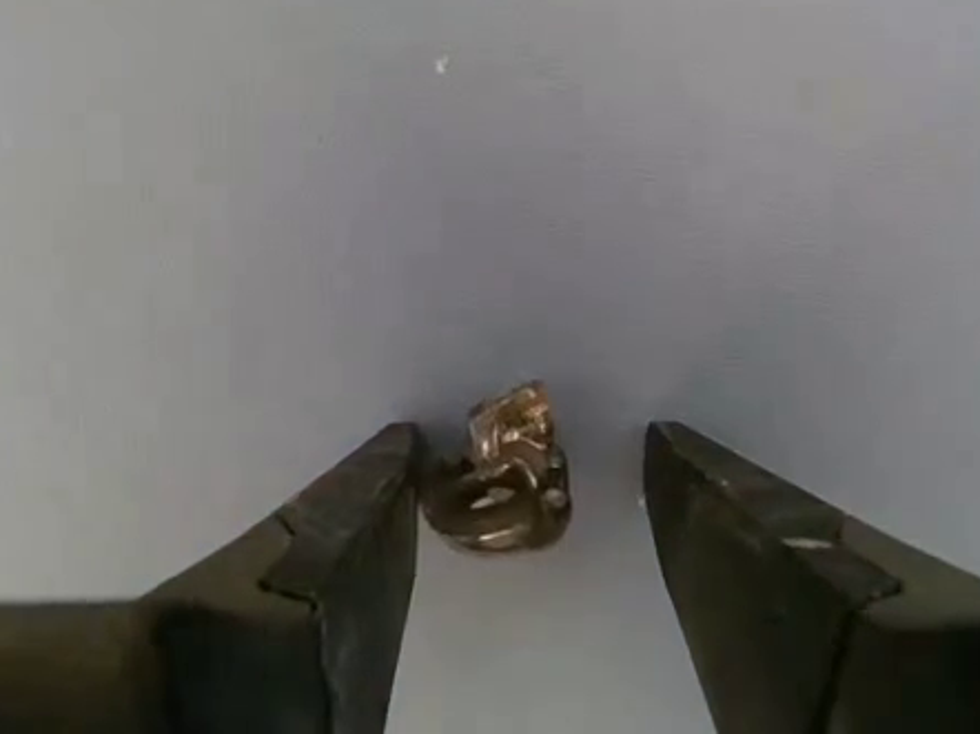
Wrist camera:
The distance separating the tiny dark trinket near (495, 488) from the fingertips is 1.4 cm.
